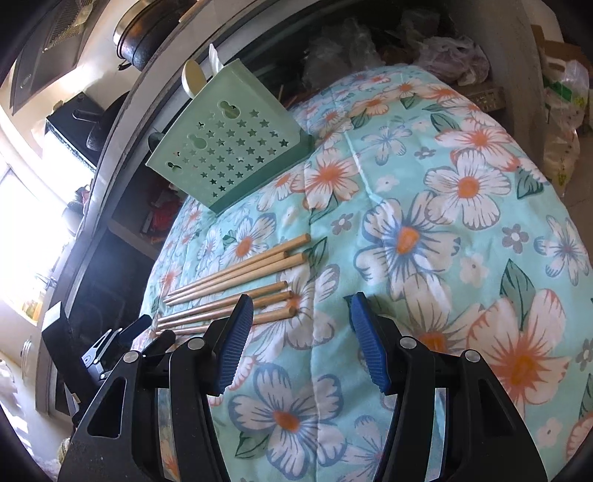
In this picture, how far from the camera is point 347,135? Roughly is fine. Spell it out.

two hundred three millimetres

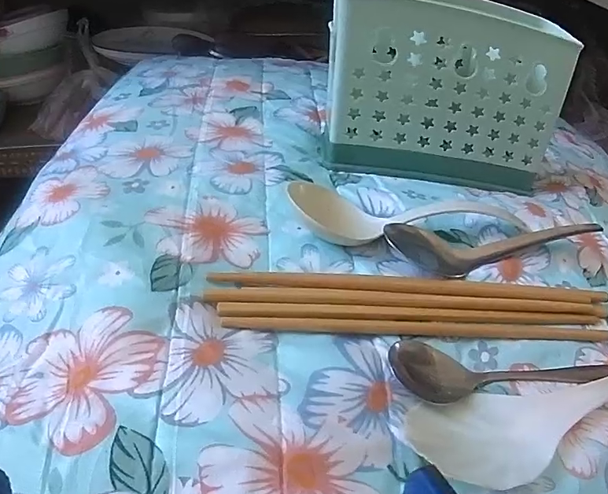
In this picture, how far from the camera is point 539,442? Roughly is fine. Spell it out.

one hundred eighty-nine millimetres

